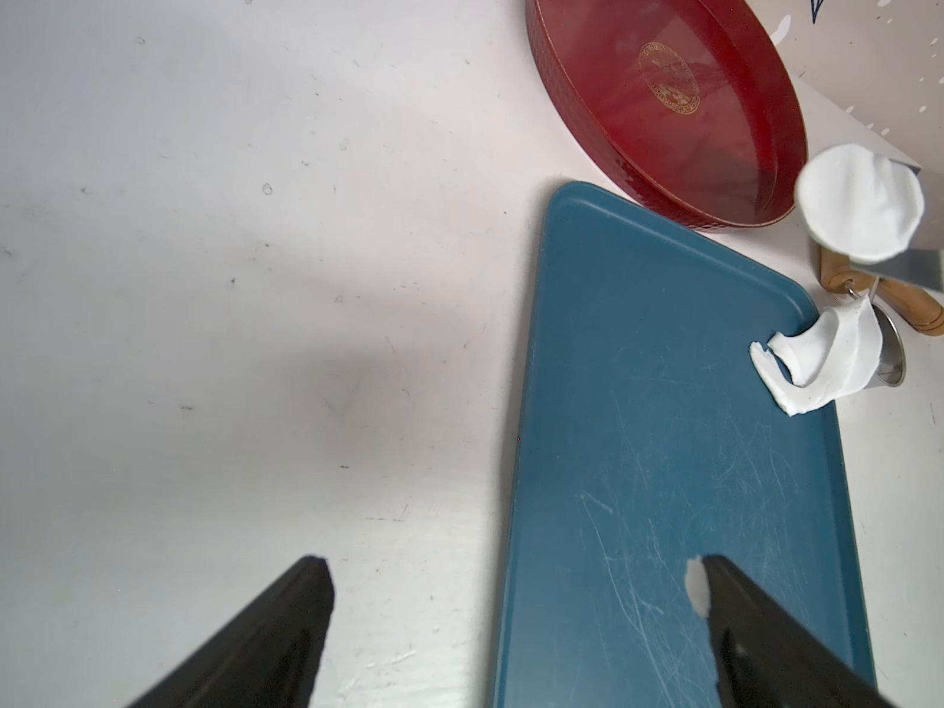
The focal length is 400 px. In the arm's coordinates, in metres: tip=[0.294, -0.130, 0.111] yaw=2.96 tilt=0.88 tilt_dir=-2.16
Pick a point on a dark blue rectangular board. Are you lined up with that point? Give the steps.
Dark blue rectangular board: at (668, 468)
Where the gripper would land if lowered straight down: (423, 531)
Gap right in the image ≈ 0.142 m
Gap up in the image ≈ 0.027 m
Image right, in the arm's axes = (cos(yaw), sin(yaw)) = (cos(2.96), sin(2.96)) = (-0.984, 0.181)
Image up, in the arm's axes = (-sin(yaw), cos(yaw)) = (-0.181, -0.984)
Move = gap right · image right + gap up · image up = 0.142 · (-0.984, 0.181) + 0.027 · (-0.181, -0.984) = (-0.145, -0.001) m
New position = tip + move = (0.294, -0.130) + (-0.145, -0.001) = (0.149, -0.131) m
Distance to move = √((-0.145)² + (-0.001)²) = 0.145 m
Lined up (within 0.02 m)? 0.145 ≥ 0.02, so no
